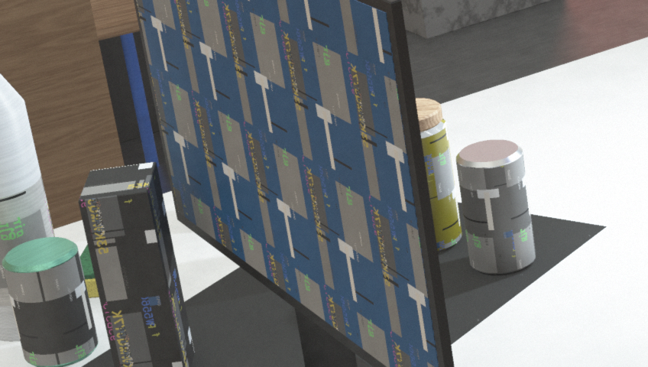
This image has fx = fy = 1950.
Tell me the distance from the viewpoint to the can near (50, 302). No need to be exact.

1.9 m

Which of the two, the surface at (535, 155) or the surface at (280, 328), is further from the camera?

the surface at (535, 155)

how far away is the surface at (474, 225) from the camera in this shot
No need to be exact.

1.9 m

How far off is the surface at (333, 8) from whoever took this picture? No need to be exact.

1.4 m

